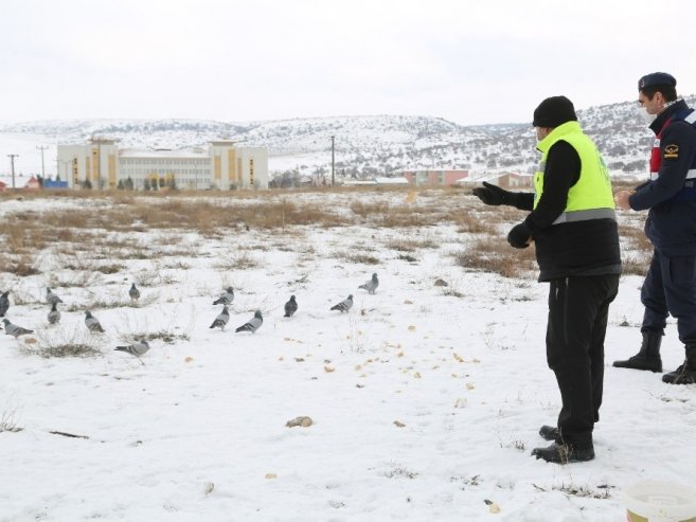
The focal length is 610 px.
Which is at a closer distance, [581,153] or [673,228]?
[581,153]

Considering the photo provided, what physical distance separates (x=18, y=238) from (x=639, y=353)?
14419 mm

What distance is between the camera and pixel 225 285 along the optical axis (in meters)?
10.0

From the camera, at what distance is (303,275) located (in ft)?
36.2

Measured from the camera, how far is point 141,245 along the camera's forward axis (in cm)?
1499

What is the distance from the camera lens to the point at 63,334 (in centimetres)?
683

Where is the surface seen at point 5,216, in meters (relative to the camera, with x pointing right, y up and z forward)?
(-11.87, 1.54, 21.29)

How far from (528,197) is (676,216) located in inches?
54.0

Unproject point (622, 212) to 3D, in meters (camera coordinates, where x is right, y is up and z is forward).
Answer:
(10.96, 1.95, 24.05)

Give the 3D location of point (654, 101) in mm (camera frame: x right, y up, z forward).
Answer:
(2444, 1276, 4799)

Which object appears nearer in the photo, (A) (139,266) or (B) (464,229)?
(A) (139,266)

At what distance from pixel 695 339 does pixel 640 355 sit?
0.58 m

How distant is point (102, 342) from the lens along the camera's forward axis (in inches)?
264

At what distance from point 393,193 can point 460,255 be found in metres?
25.1

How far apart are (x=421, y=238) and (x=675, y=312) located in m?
11.4

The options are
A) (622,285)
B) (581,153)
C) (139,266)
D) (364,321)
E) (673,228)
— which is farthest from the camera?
(139,266)

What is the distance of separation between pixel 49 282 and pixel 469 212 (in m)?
17.1

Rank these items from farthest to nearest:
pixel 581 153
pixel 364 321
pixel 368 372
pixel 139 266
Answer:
pixel 139 266, pixel 364 321, pixel 368 372, pixel 581 153

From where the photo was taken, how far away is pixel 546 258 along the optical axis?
3732 mm

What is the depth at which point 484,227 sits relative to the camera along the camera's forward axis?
18161 mm

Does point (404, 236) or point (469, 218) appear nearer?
point (404, 236)

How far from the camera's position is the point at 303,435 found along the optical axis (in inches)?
170

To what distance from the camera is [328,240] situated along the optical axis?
52.6ft
